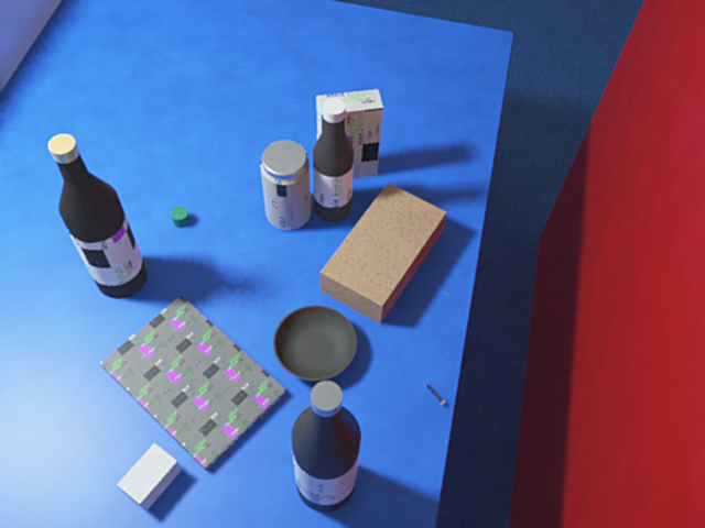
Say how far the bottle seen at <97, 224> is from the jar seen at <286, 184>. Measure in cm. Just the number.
26.9

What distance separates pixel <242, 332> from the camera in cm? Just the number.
106.7

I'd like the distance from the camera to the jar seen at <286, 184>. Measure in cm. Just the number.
106.0

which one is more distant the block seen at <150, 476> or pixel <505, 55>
pixel <505, 55>

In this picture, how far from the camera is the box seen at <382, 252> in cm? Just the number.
108.1

